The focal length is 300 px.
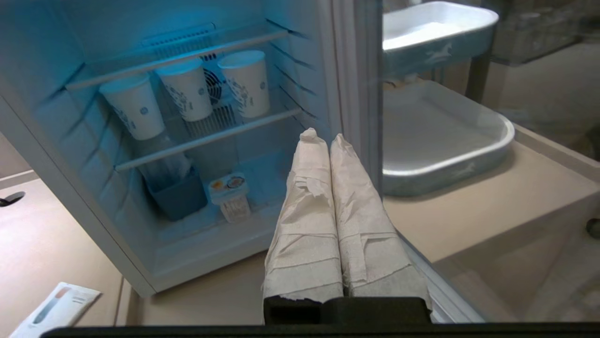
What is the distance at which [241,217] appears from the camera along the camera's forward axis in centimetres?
51.1

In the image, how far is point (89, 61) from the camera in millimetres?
460

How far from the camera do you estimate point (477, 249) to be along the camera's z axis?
1.609 ft

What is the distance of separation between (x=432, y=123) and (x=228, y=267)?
1.932 ft

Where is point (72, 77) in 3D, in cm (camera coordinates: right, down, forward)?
(-29.4, -12.0, 39.2)

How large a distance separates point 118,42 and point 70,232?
0.43 metres

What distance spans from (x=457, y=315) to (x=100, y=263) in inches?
23.00

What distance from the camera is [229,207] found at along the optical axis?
49.0cm

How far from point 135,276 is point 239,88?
0.31 metres

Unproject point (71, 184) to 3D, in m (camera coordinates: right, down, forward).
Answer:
(-0.258, 0.016, 0.341)

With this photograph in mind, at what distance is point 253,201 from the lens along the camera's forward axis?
553mm

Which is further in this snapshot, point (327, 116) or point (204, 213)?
point (204, 213)

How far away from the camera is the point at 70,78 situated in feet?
1.27

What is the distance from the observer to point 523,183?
562mm

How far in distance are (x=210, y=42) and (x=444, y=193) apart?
49.4cm

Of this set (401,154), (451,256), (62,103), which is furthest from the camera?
(401,154)

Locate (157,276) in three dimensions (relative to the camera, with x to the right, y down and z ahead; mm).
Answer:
(-214, 159, 456)

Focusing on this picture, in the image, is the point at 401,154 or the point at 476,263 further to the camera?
the point at 401,154

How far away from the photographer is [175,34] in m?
0.49

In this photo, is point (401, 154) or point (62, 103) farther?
point (401, 154)

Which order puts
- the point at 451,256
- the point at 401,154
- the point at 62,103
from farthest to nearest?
the point at 401,154, the point at 451,256, the point at 62,103

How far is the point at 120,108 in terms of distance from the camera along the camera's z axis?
45.0 centimetres

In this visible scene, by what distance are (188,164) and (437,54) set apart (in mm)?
468
